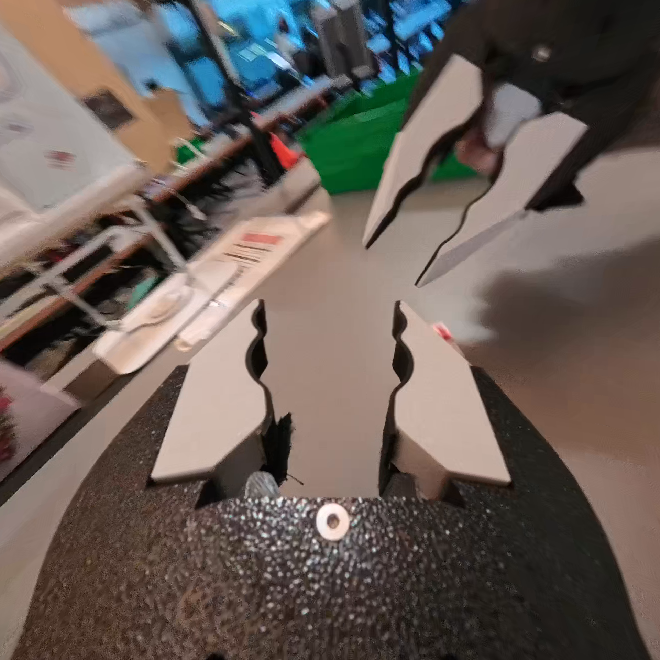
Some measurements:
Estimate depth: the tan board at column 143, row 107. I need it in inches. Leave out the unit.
14.6

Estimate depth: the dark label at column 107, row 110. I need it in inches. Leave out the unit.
13.6

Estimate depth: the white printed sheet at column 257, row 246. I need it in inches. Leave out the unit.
18.6

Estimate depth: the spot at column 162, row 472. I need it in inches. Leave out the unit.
2.4

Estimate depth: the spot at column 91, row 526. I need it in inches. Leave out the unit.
2.1

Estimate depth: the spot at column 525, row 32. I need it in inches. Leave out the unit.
5.0

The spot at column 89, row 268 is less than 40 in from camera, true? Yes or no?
No

